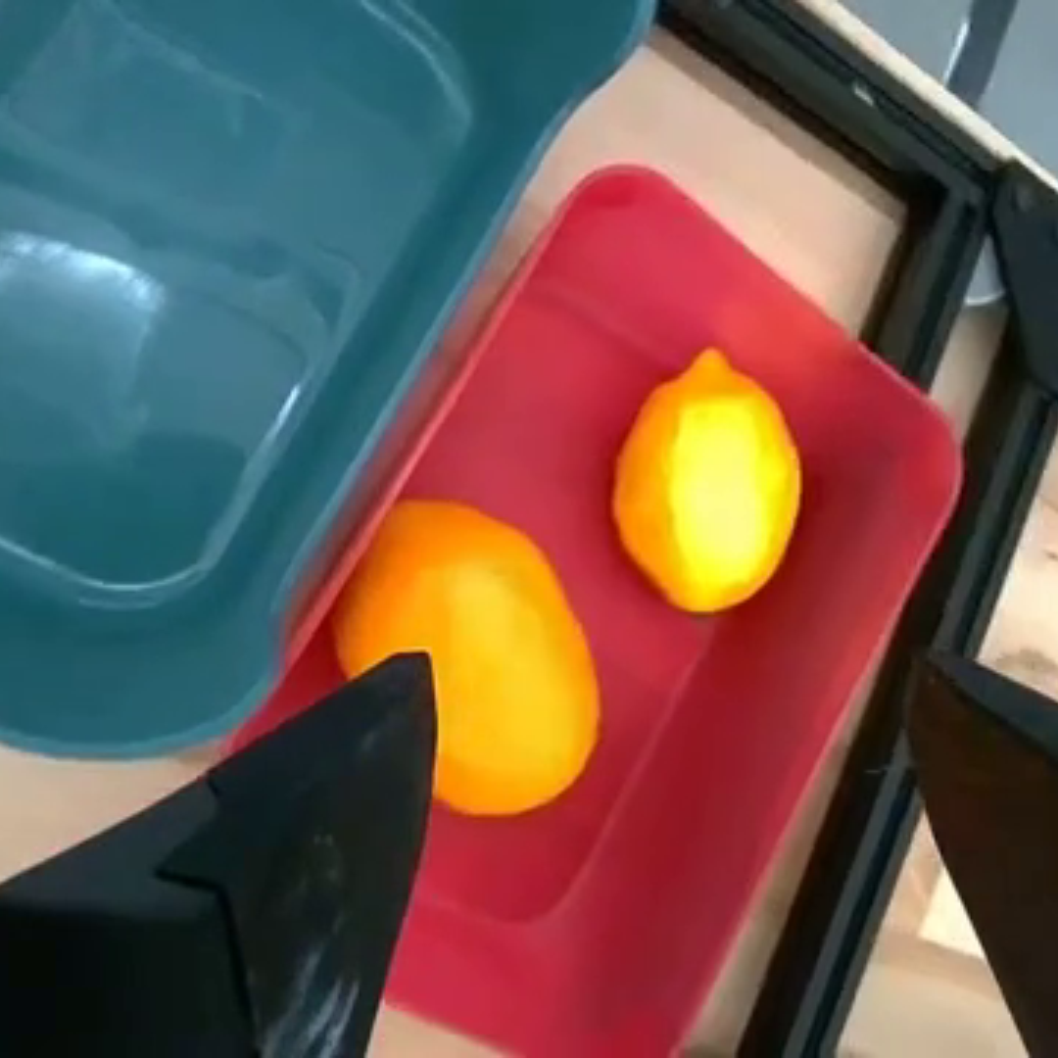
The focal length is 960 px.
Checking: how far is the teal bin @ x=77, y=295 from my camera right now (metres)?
0.227 m
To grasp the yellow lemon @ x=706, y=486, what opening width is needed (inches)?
2.2 in
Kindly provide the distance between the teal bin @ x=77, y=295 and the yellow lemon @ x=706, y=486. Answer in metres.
0.161 m
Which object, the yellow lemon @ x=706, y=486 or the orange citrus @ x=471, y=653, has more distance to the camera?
the yellow lemon
